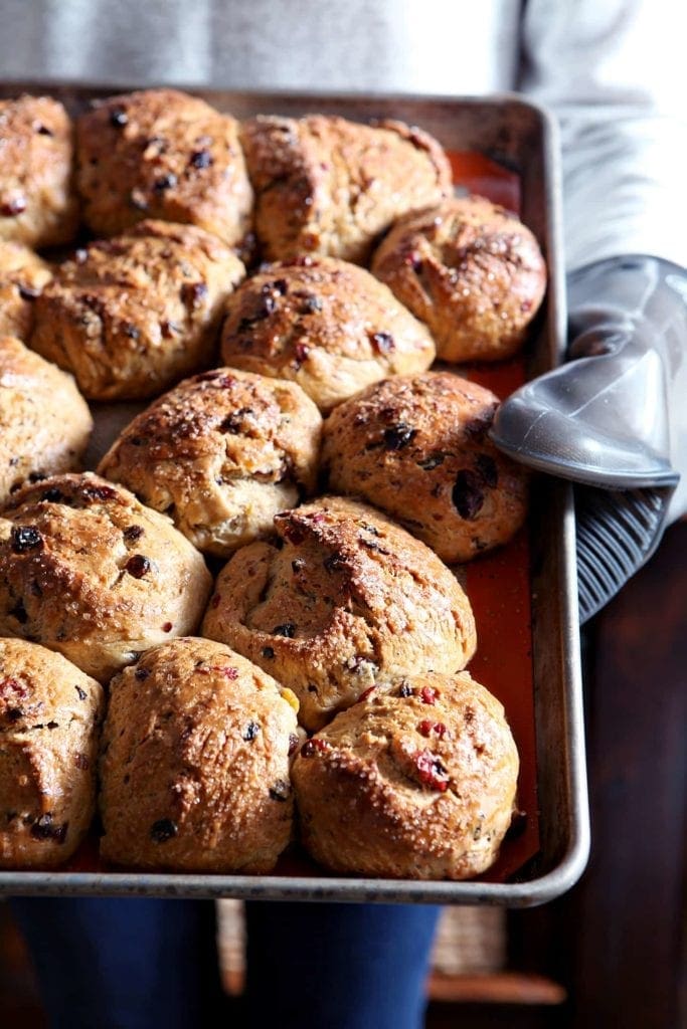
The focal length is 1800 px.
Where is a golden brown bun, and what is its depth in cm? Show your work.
Position in the image: (341, 606)
Endpoints: (213, 596), (473, 618)
Apparent size = √((473 − 213)² + (618 − 596)²) = 261 px
Physical size ≈ 9.0 cm
Distance = focal length × physical size / apparent size = 1800 × 9.0 / 261 = 62.1 cm
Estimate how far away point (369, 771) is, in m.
0.577
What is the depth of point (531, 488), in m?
0.679
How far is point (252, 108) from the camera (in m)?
0.816
